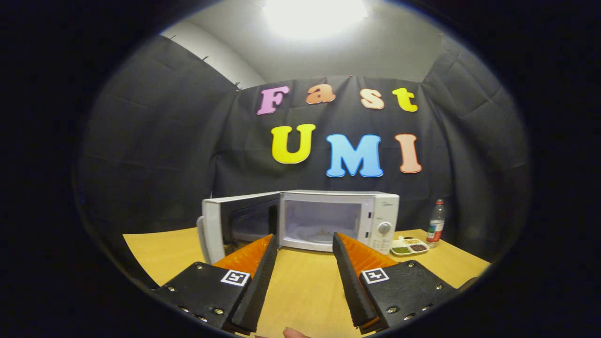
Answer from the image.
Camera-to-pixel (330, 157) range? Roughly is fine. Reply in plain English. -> Approximately 918 millimeters.
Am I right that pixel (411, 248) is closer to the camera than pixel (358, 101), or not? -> yes
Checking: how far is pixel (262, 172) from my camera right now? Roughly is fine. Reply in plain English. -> Approximately 991 millimeters.
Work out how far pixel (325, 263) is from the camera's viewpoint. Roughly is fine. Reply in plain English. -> It's roughly 382 millimeters from the lens.
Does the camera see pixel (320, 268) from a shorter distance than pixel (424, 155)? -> yes
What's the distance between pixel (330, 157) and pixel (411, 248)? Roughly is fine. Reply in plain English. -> They're about 713 millimeters apart.
